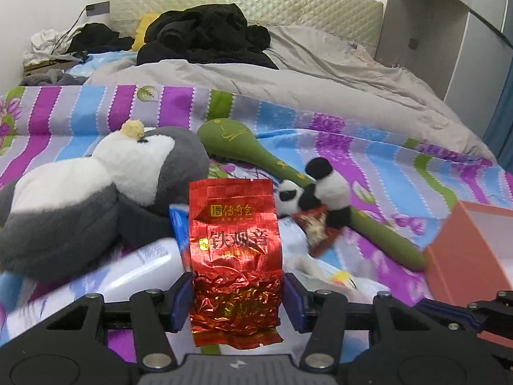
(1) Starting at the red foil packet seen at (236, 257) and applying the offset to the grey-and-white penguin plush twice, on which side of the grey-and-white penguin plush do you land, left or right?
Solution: left
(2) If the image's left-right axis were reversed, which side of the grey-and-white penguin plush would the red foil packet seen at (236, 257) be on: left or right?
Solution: left
